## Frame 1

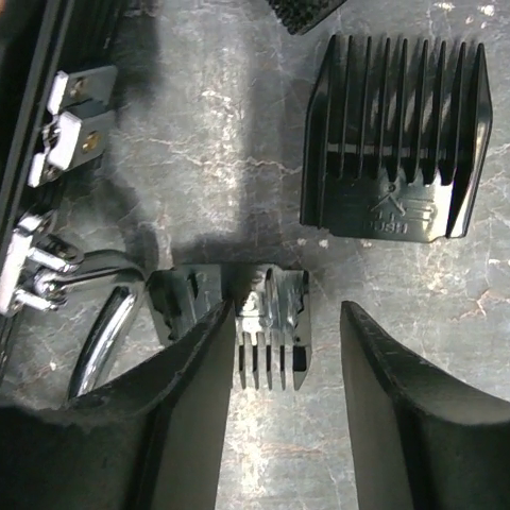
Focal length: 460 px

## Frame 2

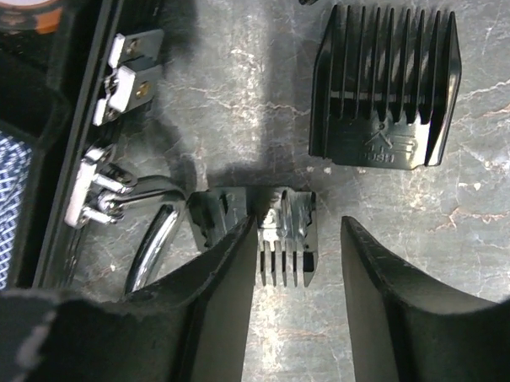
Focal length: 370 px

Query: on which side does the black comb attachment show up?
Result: Right.
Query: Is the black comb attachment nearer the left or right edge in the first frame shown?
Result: Right.
